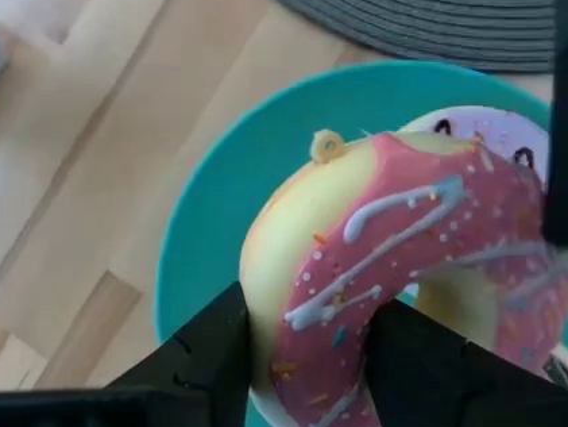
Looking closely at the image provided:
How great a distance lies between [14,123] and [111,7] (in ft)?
0.274

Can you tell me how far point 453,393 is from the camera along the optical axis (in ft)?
0.210

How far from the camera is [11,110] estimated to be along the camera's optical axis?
0.236 meters

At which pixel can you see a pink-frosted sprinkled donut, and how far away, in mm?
(402, 252), 85 mm

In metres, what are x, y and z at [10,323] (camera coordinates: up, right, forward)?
(-0.056, -0.140, 0.216)

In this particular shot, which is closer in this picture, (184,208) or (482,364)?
(482,364)

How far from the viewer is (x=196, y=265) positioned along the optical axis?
19.8 cm

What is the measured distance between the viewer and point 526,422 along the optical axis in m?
0.050

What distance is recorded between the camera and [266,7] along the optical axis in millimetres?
237

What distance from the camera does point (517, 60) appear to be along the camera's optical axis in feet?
0.726

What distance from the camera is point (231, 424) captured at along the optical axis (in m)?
0.073

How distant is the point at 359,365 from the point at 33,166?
0.212m

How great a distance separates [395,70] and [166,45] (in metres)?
0.125

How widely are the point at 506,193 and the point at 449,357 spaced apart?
0.037 m

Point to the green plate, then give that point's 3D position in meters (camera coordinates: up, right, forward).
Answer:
[228,183], at (0.014, -0.025, 0.200)

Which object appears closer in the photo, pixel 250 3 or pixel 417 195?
pixel 417 195

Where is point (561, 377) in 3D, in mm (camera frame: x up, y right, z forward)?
(-57, 97, 152)

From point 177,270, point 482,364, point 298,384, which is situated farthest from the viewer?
point 177,270

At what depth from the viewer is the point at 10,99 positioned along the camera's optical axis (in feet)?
0.777
